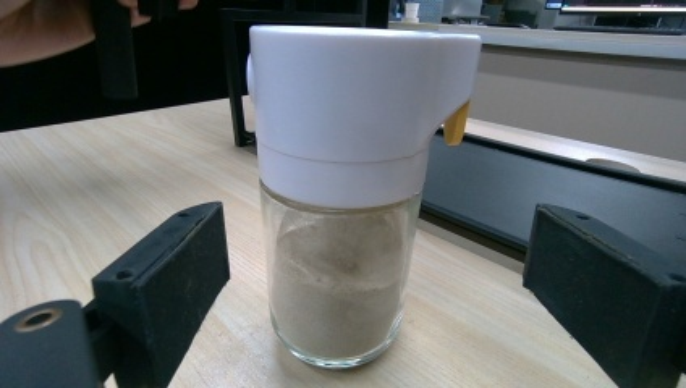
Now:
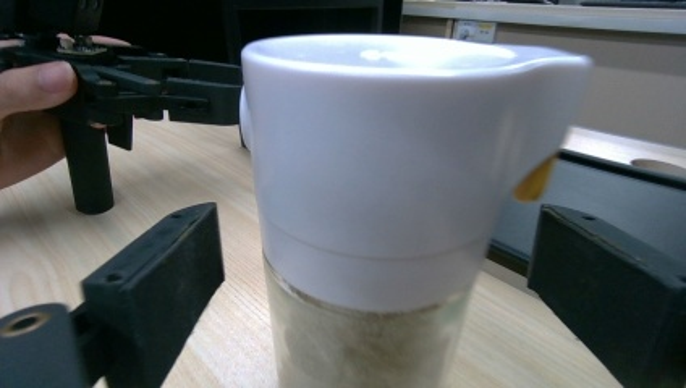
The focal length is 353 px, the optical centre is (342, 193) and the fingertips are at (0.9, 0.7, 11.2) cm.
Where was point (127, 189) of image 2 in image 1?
[128, 177]
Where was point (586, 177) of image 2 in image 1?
[558, 174]
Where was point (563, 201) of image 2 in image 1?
[546, 196]
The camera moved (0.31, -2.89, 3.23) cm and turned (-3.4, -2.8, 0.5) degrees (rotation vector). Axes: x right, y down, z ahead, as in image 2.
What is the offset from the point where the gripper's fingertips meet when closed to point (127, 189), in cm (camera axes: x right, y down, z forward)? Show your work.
In image 1: (128, 177)
Lens distortion: small
Without the rotation = (128, 177) rotated by (3.4, 2.8, -0.5) degrees = (150, 158)
Shift in y = 158 - 189 = -31 px
Pixels from centre = 158 - 193 = -35 px
Depth = (focal length * move down - pixels from centre * move ahead) / shift = (353 * (-2.89) - (-35) * 3.23) / (-31) = (-1020.17 - (-113.05)) / (-31) = -907.12 / (-31) = 29.3 cm
Right of the camera ≈ -18.1 cm
Down from the camera ≈ -0.3 cm
From the fingertips = (right, down, depth) - fingertips = (-18.1, -0.3, 29.3) - (0.9, 0.7, 11.2) = (-19.0, -1.0, 18.1) cm
Would closing now pinch that exact spot? no
